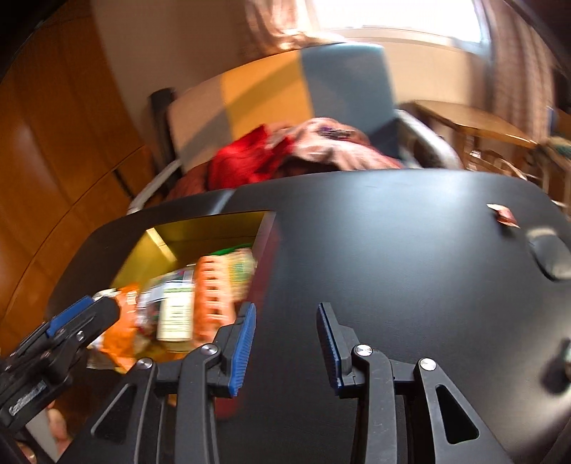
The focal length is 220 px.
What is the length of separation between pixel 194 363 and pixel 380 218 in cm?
33.2

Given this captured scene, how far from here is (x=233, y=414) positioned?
18.1cm

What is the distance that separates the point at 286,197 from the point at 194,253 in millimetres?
208

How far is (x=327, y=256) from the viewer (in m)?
0.301

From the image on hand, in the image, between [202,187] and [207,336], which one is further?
[202,187]

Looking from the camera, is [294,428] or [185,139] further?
[185,139]

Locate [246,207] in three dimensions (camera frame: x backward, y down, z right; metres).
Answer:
(-0.447, -0.088, -0.078)

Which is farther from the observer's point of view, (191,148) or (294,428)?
(191,148)

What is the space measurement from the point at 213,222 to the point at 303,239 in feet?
0.490

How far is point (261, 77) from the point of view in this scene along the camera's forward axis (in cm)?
74.4

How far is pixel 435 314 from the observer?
0.652ft

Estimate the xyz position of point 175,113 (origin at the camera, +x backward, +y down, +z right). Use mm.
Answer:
(-910, -736, -588)

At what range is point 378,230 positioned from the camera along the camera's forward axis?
1.018 feet

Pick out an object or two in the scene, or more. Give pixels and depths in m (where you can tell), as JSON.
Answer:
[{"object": "round grey disc", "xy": [550, 257]}, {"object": "wooden table", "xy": [471, 121]}, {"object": "small reddish wrapper", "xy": [503, 216]}, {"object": "box", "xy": [214, 225], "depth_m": 0.356}]

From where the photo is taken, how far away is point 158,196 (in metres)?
1.333

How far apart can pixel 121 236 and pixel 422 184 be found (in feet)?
2.766

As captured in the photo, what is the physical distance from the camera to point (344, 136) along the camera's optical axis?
0.637 m

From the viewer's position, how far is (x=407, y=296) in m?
0.227
